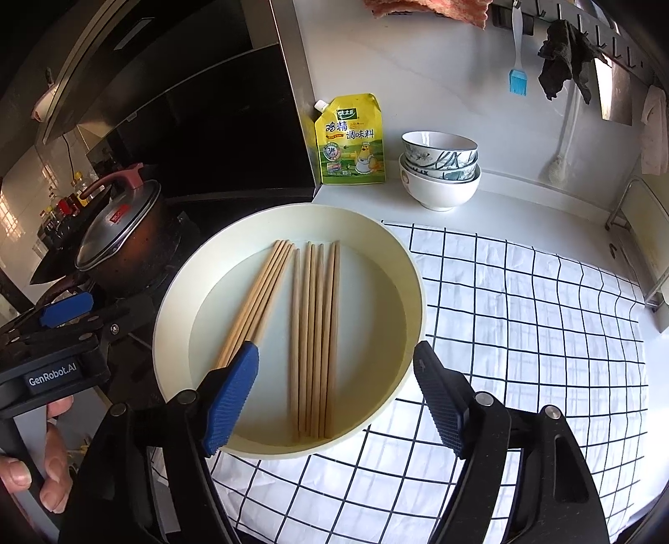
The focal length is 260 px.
Looking through the camera, the spot at pixel <368, 190> is about 43.0 centimetres away.
Seen from the camera, the white checked cloth at <522, 327> lies at a depth of 24.1 centimetres.
Of the spot at pixel <246, 421> and the spot at pixel <449, 182>, the camera is farther from the spot at pixel <449, 182>.
The spot at pixel <169, 177> appears at a camera distance of 41.8 centimetres.
The distance between the lens and the spot at pixel <294, 348> is 24.4 centimetres.
Of the spot at pixel <280, 360> and the spot at pixel <266, 167>, the camera is farther from the spot at pixel <266, 167>.
